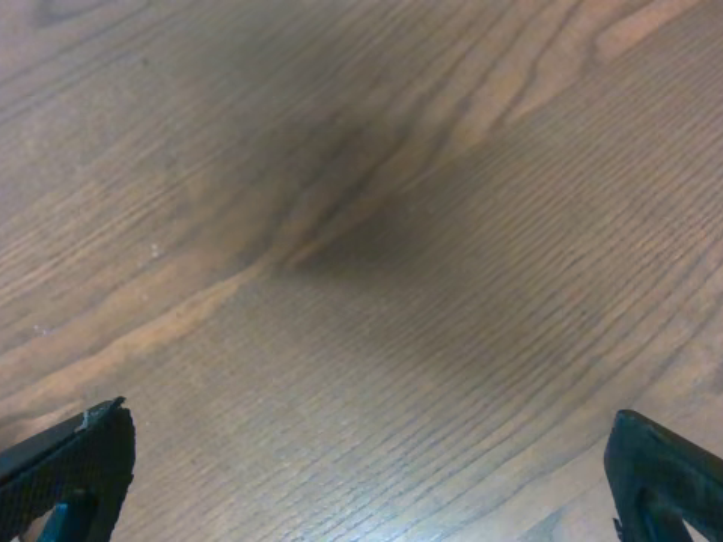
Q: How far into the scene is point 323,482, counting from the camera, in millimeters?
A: 253
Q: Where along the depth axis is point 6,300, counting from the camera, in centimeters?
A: 29.7
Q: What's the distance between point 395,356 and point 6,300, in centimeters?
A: 23.8
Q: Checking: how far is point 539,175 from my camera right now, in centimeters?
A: 28.0
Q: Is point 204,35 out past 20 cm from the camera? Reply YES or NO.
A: YES
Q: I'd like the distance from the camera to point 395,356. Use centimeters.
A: 26.5
